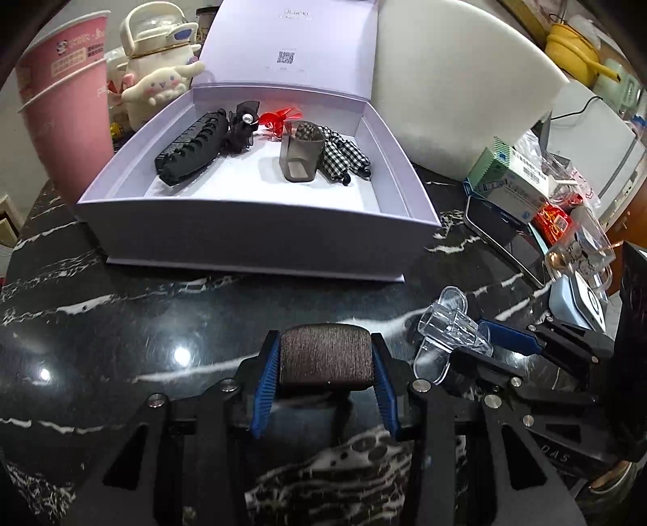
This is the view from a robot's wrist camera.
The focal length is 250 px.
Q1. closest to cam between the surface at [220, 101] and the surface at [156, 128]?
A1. The surface at [156, 128]

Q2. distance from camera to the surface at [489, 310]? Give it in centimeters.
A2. About 18.3 cm

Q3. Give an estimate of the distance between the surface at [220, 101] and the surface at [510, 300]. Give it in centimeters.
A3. About 39.3 cm

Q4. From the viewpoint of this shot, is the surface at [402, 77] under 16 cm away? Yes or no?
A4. No

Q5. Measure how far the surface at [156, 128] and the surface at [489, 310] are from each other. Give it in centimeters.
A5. About 34.5 cm

